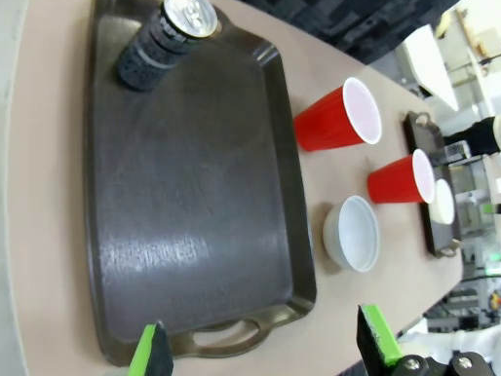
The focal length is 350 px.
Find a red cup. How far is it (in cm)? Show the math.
Position in the image: (344, 118)
Edges: (333, 90), (340, 147)
Size in the image = √((340 - 333)² + (147 - 90)²) = 57 px
Actual size ≈ 7.8 cm
Distance from the camera = focal length · actual size / size in the image = 350 · 7.8 / 57 = 47.9 cm
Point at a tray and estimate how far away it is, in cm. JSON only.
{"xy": [199, 244], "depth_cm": 38.3}
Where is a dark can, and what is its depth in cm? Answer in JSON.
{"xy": [185, 18], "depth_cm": 27.7}
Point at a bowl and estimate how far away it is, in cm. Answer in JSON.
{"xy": [350, 225], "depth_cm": 52.6}
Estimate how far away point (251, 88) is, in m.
0.48
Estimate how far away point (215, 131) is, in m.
0.43
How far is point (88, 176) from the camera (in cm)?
31.0
